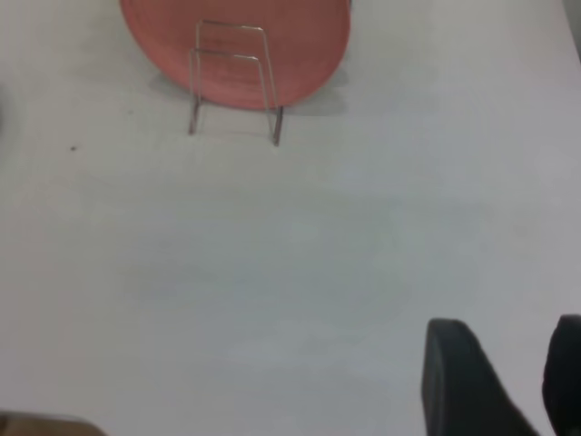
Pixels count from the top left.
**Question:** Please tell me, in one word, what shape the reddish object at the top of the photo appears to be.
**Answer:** Round

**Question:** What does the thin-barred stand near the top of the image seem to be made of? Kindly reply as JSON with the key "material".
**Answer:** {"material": "metal"}

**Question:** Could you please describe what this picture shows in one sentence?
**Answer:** A pale, mostly empty tabletop is seen from above, with a reddish round object and a thin wire rack near the top edge, dark gripper fingers at the lower right and a brown object partly in view at the lower left.

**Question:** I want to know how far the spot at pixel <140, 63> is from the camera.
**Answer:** about 23.0 inches

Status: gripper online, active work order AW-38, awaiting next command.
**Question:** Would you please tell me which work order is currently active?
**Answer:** Work order AW-38.

